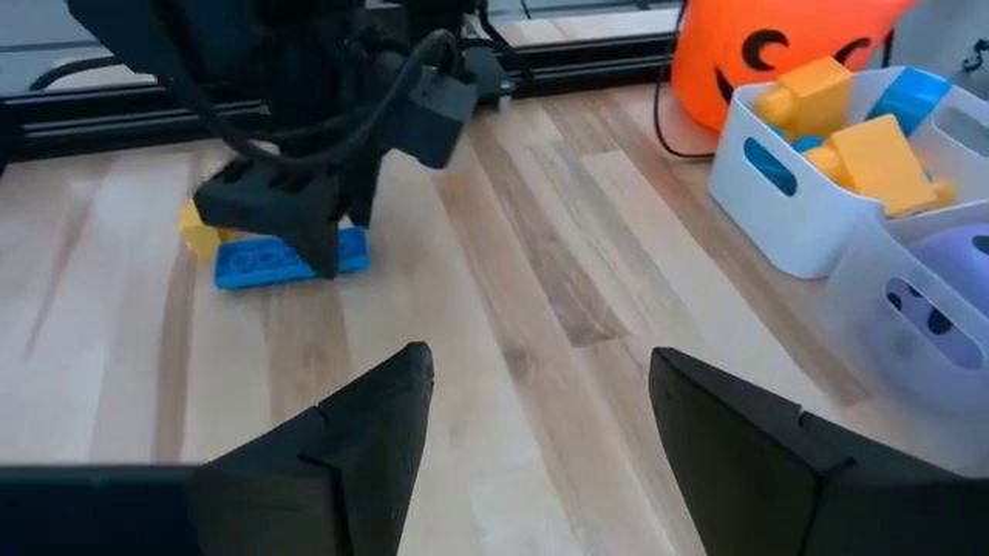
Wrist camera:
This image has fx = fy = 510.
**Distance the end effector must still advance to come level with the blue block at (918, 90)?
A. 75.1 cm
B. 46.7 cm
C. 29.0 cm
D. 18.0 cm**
C

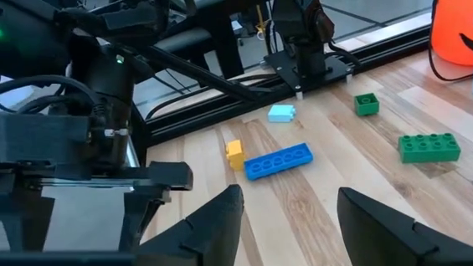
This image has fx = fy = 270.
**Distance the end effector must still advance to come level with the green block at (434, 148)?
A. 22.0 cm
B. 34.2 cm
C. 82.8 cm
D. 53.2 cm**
A

